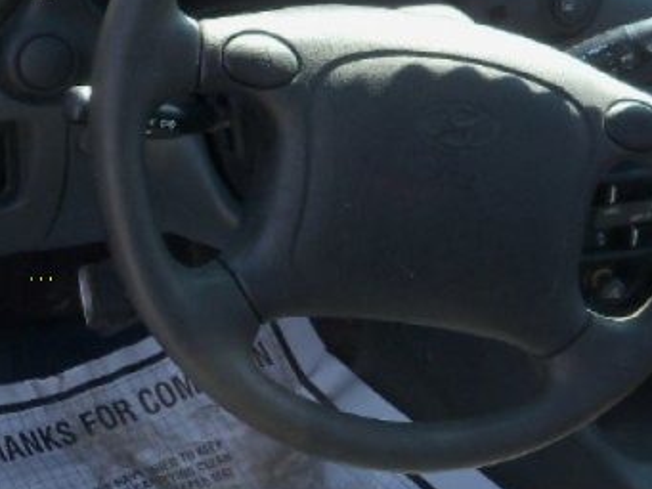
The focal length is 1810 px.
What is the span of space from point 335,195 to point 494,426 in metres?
0.20

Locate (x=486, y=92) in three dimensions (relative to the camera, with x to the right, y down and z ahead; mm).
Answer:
(116, -110, 1306)

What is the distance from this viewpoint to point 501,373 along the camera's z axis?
2.20 m

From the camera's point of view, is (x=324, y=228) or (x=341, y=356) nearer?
(x=324, y=228)

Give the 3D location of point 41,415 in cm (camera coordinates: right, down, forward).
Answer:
(-33, 20, 210)

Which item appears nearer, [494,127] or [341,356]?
[494,127]

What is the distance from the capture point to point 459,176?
131 centimetres

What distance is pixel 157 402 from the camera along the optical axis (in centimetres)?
214

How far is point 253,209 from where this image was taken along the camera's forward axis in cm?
133

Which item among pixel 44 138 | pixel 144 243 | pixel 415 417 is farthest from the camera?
pixel 415 417

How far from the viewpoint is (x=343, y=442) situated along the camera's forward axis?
128cm

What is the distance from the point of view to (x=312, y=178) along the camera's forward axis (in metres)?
1.30

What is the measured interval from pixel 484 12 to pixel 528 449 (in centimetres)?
56

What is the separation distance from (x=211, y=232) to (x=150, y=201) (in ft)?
0.53

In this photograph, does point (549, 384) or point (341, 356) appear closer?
point (549, 384)

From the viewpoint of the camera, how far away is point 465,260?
1.33 m

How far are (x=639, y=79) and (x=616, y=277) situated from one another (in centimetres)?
24

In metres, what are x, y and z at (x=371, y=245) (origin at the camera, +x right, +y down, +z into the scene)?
(0.03, 0.00, 1.31)

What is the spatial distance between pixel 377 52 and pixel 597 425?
3.24 ft

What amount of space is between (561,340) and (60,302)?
94 cm

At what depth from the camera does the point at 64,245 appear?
6.04ft

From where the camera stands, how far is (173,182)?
1426mm

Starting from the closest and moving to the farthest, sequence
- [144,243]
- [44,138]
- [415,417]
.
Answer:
[144,243] → [44,138] → [415,417]
